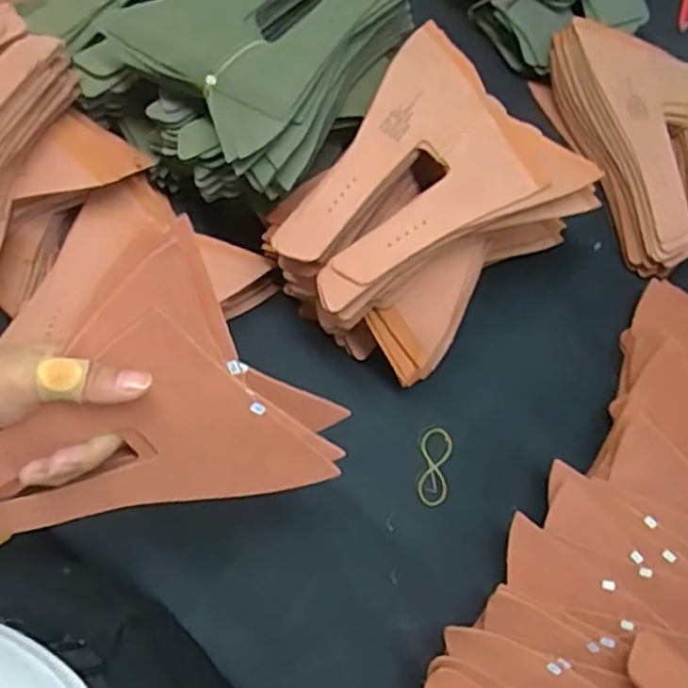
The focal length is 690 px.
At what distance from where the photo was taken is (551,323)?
59.1cm

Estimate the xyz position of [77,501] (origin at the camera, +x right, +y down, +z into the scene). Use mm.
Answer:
(-158, 93, 407)

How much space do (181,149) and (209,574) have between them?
1.075 ft

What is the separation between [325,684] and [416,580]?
100mm

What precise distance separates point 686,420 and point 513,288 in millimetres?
177

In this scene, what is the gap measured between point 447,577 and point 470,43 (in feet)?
1.663

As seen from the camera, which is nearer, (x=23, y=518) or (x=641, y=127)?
(x=23, y=518)

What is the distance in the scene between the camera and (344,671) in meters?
0.505

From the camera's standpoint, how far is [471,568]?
521mm

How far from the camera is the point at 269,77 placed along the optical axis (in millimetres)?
475

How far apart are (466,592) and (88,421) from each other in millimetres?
310

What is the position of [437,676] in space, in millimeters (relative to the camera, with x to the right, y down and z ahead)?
(60, 213, 440)

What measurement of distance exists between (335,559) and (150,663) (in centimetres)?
16.5

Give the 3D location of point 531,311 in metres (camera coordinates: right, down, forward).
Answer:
(0.163, -0.028, 0.597)

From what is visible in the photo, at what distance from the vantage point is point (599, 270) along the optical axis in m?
0.593

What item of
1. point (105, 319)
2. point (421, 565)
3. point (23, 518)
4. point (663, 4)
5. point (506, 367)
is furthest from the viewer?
point (663, 4)

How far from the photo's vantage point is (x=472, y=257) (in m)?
0.506

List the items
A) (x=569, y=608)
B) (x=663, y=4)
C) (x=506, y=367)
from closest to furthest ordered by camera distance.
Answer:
(x=569, y=608) → (x=506, y=367) → (x=663, y=4)

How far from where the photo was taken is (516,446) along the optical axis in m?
0.554

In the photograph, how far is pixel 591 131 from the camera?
0.607 m

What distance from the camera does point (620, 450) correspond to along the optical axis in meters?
0.498

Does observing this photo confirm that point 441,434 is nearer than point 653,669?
No

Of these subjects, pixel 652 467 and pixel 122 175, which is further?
pixel 122 175
